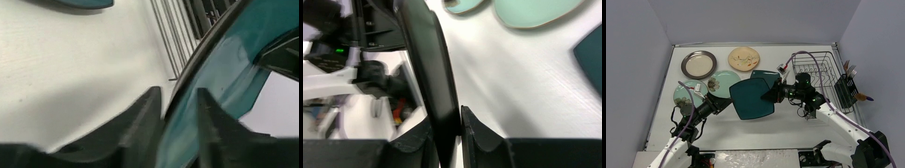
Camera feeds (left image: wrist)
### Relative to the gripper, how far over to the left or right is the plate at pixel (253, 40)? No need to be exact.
My estimate is 5 centimeters right.

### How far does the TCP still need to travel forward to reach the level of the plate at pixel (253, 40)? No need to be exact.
That'd be 7 centimeters.

